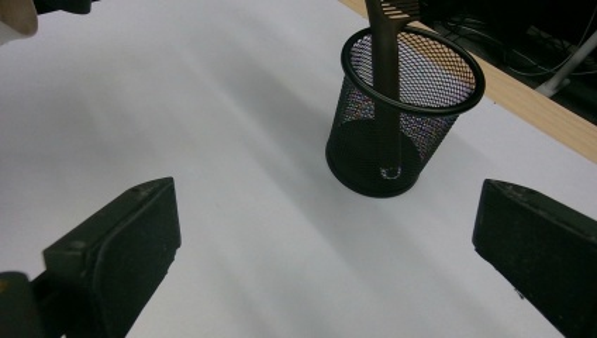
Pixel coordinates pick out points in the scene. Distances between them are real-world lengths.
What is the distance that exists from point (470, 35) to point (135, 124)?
1804 millimetres

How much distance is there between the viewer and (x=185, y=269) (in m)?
0.203

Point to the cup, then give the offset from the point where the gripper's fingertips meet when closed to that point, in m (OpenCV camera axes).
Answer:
(401, 120), offset (0.051, -0.034, 0.065)

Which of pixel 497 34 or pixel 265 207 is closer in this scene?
pixel 265 207

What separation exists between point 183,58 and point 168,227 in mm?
300

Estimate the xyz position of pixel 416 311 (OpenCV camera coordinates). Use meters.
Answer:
(0.077, 0.093, 0.198)

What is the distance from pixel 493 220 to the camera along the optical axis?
0.081 metres

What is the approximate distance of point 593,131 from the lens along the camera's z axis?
342mm

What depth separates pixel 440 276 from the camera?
21.2 centimetres

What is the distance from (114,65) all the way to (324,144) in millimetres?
234

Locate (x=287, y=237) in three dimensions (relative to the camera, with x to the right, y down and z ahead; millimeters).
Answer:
(-7, 50, 221)

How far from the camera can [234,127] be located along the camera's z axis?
27.9 cm

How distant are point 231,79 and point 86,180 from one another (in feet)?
0.529

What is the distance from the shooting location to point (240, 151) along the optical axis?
0.863ft

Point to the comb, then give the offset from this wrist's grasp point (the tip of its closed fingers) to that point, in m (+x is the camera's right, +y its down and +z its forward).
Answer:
(386, 69), offset (0.051, -0.073, 0.093)

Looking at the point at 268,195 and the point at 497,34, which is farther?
the point at 497,34

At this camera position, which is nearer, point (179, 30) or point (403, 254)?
point (403, 254)

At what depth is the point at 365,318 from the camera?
193mm

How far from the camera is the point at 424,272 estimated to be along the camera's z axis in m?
0.213
